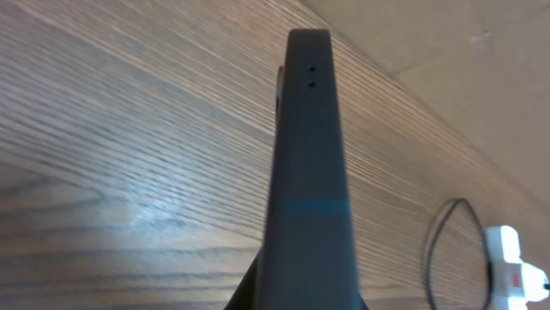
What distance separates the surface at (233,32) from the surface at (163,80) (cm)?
~8.4 cm
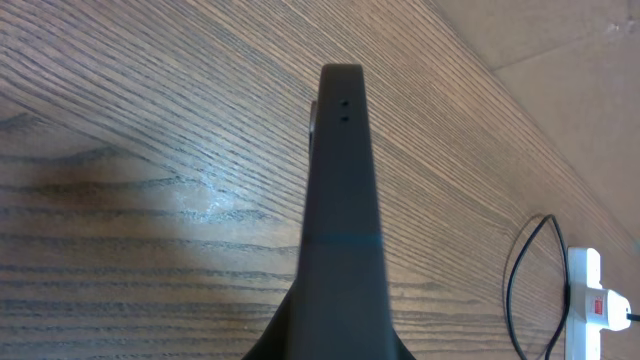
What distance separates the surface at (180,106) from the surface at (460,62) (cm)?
~29.1 cm
